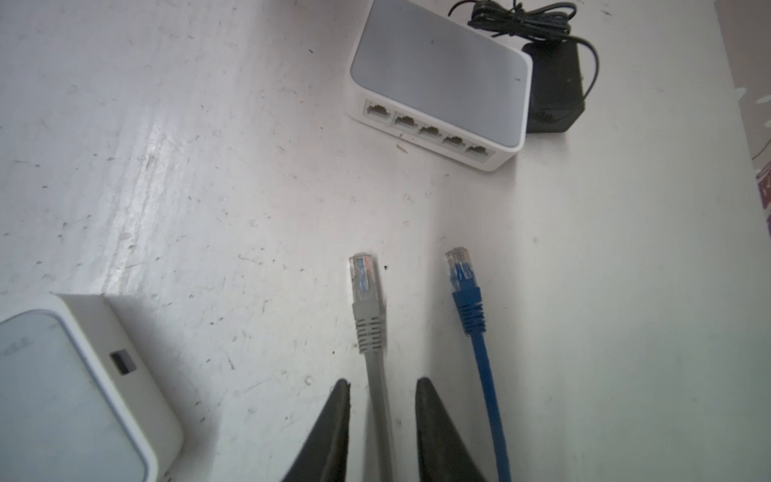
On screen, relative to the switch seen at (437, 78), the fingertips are lower.
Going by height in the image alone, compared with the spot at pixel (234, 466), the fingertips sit higher.
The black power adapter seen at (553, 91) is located 19.1 centimetres from the end effector's fingertips.
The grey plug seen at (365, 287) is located 5.3 centimetres from the end effector's fingertips.
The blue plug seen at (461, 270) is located 8.1 centimetres from the end effector's fingertips.
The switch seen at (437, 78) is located 14.5 centimetres from the end effector's fingertips.
